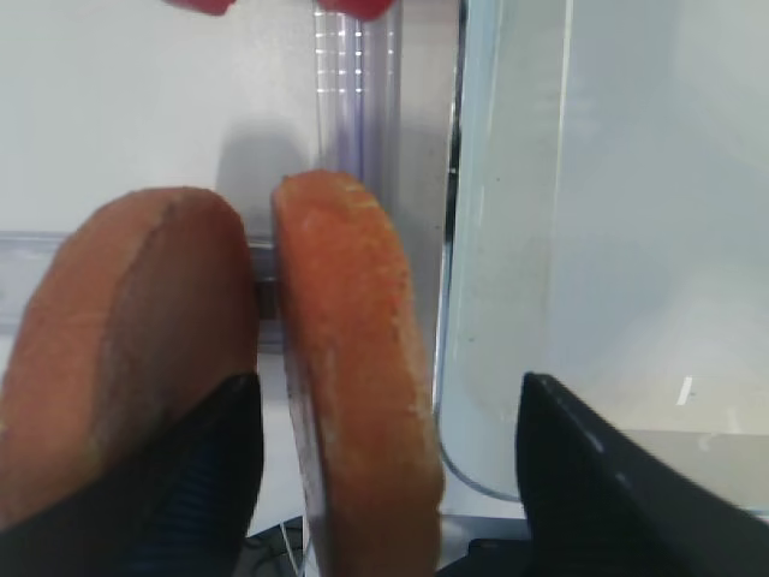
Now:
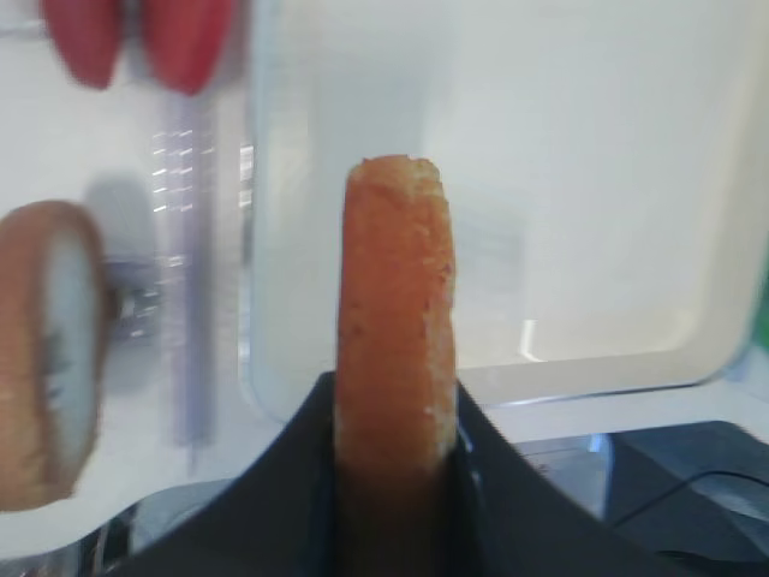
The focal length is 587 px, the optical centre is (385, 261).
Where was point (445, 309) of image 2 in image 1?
moved
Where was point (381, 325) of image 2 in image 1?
moved
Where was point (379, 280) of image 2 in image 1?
moved
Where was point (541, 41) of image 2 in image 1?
out of view
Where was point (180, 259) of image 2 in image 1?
hidden
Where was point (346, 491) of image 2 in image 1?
on the gripper
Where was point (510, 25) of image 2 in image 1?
out of view
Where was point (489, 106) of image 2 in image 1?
out of view
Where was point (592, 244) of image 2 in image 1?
out of view
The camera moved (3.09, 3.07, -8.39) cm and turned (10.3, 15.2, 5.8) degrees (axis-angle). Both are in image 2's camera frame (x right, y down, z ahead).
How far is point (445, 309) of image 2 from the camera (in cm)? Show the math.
Match in image 1: it moved, so can't triangulate
Estimated depth ≈ 8.5 cm
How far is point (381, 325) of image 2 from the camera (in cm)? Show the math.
Match in image 1: it moved, so can't triangulate
Estimated depth ≈ 8.2 cm
